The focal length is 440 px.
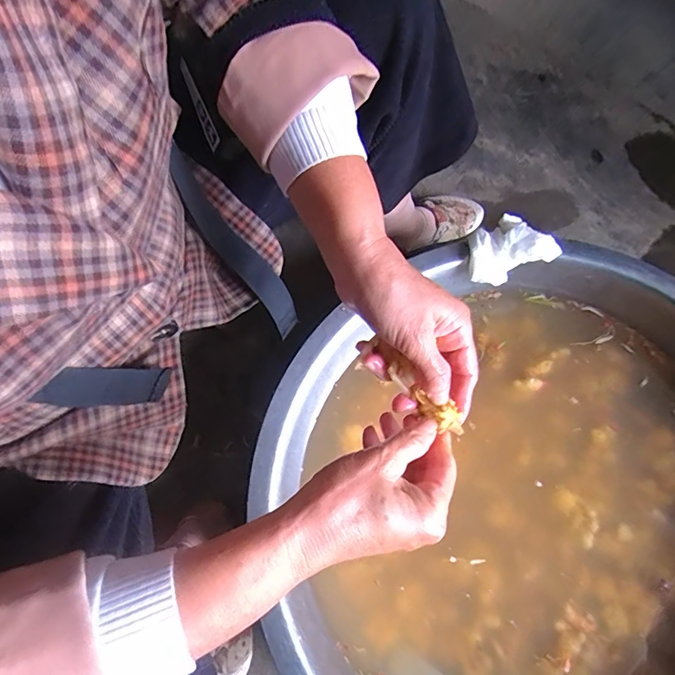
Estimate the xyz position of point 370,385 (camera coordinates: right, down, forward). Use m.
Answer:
(0.046, 0.068, 0.598)

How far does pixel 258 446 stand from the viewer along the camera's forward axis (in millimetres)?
489

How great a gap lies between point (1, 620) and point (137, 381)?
0.166 m

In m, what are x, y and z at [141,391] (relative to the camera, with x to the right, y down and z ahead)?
(-0.147, 0.042, 0.338)

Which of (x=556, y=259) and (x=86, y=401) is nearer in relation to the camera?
(x=86, y=401)

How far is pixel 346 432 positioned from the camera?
57.9cm

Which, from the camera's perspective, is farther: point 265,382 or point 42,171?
point 265,382

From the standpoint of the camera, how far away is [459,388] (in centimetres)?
30.4

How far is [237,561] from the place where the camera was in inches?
8.26

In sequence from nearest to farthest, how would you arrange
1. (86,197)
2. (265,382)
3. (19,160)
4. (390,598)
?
(19,160) < (86,197) < (390,598) < (265,382)

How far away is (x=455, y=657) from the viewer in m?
0.492

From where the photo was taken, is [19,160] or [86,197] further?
[86,197]

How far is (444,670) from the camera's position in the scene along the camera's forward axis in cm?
48.9

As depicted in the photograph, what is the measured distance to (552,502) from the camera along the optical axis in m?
0.535

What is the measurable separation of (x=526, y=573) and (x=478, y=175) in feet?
2.158

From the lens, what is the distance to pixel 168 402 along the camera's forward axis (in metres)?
0.373

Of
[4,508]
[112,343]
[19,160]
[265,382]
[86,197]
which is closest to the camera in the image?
[19,160]

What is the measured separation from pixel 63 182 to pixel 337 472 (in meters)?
0.185

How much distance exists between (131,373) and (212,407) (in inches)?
15.23

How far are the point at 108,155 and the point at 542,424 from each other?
0.564m

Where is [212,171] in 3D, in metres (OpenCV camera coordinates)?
(-0.109, -0.145, 0.406)

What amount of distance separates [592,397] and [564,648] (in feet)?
1.033

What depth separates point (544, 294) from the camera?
60.7 cm
